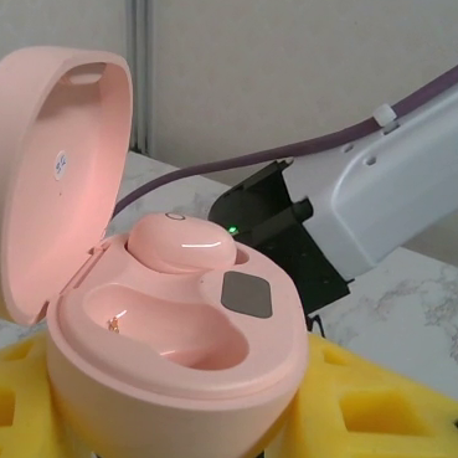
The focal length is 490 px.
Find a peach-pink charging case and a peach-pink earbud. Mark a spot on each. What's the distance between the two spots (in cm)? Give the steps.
Peach-pink charging case: pixel (179, 395), depth ≈ 6.2 cm
Peach-pink earbud: pixel (170, 242), depth ≈ 9.0 cm
Gap in the image plane ≈ 1.8 cm
Depth gap = 9.0 - 6.2 = 2.8 cm
Straight-line distance = sqrt(gap in the image plane^2 + depth gap^2) = sqrt(1.8^2 + 2.8^2) = 3.3 cm
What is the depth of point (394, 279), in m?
0.64
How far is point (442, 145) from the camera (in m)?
0.22
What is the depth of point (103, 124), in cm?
11.2
